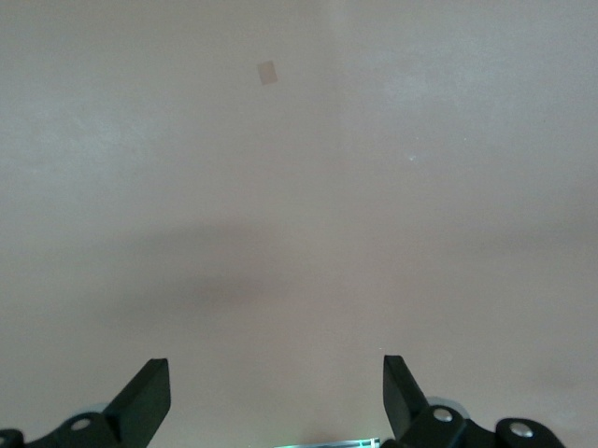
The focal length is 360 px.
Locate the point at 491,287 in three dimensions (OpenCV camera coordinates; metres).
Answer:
(0.305, 0.096, 0.578)

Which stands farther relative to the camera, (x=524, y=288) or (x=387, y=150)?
(x=524, y=288)

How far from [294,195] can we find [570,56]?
43.0 centimetres

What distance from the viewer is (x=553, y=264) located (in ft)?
1.857

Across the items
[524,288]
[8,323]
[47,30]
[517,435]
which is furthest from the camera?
[8,323]

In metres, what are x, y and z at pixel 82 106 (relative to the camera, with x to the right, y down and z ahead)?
(-0.325, -0.180, 0.532)

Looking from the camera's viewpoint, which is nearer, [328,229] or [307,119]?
[307,119]

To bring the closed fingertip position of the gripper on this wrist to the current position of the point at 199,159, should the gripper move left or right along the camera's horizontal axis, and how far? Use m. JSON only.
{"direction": "left", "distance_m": 0.144}

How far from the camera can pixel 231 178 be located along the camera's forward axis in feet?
1.806

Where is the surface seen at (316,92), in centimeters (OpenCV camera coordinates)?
(2.1, -19.4, 51.9)

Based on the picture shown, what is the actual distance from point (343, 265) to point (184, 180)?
0.918 feet

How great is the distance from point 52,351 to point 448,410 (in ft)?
2.384

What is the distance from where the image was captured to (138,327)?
612 millimetres

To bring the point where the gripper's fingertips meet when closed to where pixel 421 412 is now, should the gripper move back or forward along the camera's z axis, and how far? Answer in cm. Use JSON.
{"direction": "back", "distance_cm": 5.4}

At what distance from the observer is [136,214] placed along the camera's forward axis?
0.567 metres

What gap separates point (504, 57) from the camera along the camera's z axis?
19.72 inches

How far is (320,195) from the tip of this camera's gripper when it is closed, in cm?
40.6

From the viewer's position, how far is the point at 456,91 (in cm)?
51.3

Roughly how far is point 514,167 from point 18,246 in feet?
2.588

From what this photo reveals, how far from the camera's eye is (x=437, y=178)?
21.31 inches

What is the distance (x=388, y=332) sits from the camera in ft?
1.972

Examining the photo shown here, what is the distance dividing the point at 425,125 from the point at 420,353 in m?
0.371

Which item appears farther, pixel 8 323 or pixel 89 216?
pixel 8 323

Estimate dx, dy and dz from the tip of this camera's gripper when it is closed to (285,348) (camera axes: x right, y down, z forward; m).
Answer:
(-0.018, 0.142, 0.449)

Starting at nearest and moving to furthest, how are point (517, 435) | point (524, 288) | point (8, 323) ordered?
point (517, 435), point (524, 288), point (8, 323)

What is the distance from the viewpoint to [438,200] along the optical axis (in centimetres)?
54.9

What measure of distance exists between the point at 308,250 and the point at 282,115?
20.9cm
